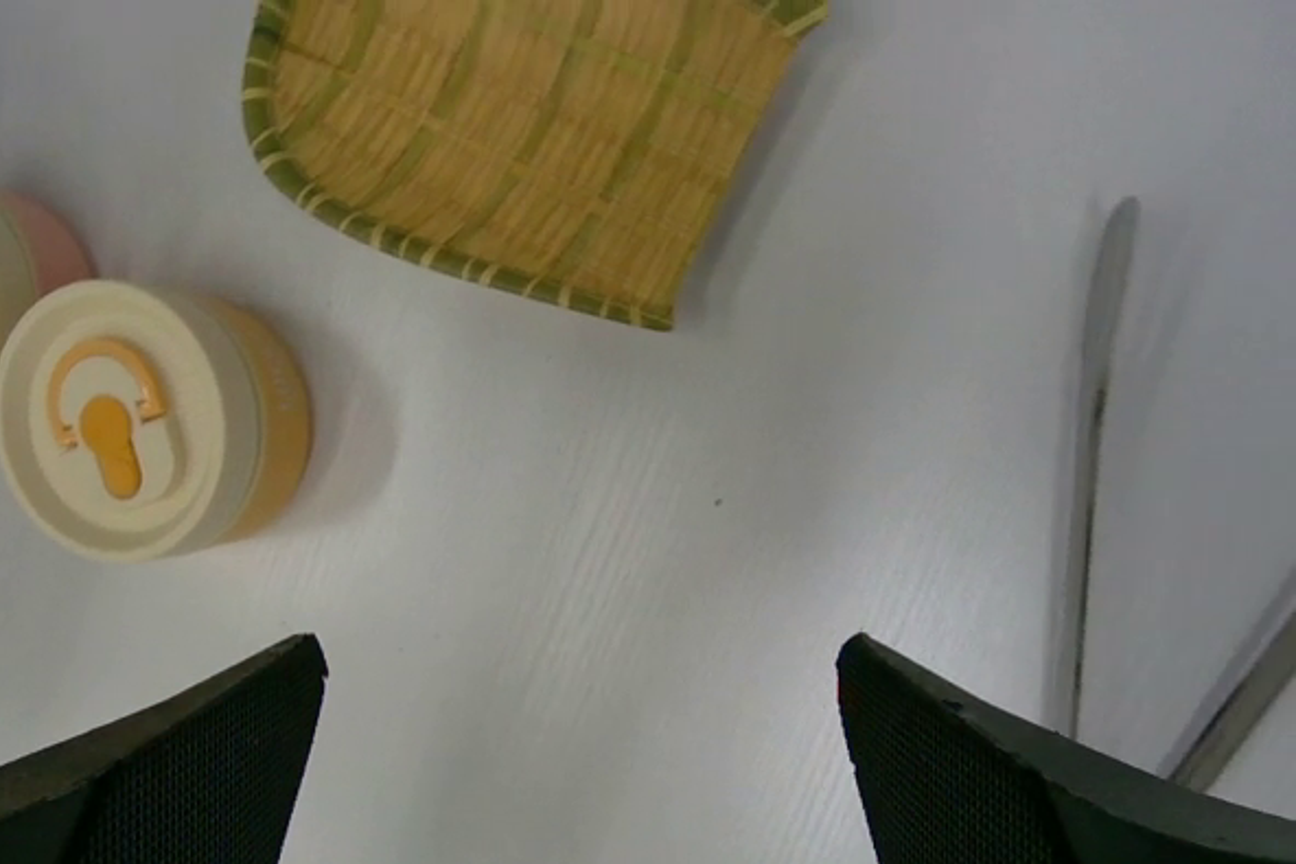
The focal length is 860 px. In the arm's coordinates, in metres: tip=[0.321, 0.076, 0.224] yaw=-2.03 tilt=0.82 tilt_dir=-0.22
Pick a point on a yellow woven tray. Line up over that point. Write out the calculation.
Yellow woven tray: pixel (530, 147)
Where the gripper would land: (705, 540)
Gap right in the picture ≈ -0.073 m
Gap up in the picture ≈ 0.159 m
Picture right, in the arm's axes = (cos(yaw), sin(yaw)) = (cos(-2.03), sin(-2.03)) = (-0.443, -0.896)
Picture up, in the arm's axes = (-sin(yaw), cos(yaw)) = (0.896, -0.443)
Move = gap right · picture right + gap up · picture up = -0.073 · (-0.443, -0.896) + 0.159 · (0.896, -0.443) = (0.175, -0.005) m
Target = tip + move = (0.321, 0.076) + (0.175, -0.005) = (0.496, 0.071) m
Length of the move = √(0.175² + (-0.005)²) = 0.175 m
Lined up before moving (within 0.02 m)? 0.175 ≥ 0.02, so no
